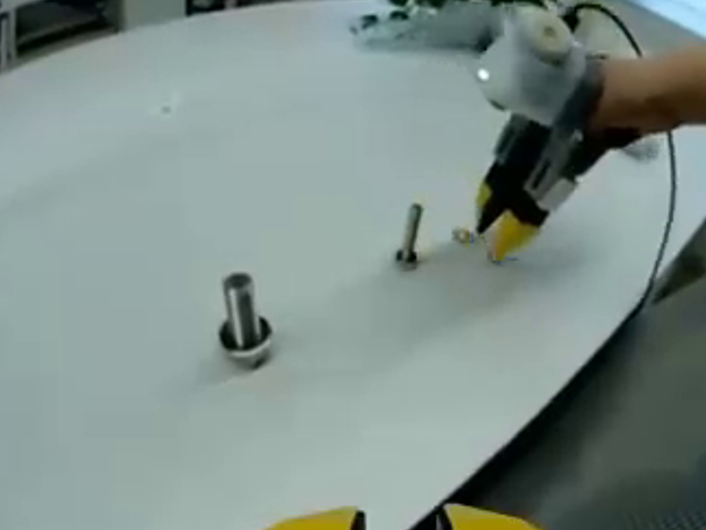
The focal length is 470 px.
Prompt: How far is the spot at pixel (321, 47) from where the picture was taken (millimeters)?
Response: roughly 867 mm

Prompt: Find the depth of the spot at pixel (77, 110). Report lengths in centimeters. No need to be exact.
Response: roughly 62 cm

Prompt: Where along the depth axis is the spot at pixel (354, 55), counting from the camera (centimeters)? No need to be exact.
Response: roughly 84 cm

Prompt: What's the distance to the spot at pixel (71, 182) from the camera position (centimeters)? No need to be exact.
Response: roughly 47 cm

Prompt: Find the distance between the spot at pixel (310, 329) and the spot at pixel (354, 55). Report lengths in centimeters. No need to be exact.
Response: roughly 67 cm

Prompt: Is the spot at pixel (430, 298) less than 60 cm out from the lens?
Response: yes

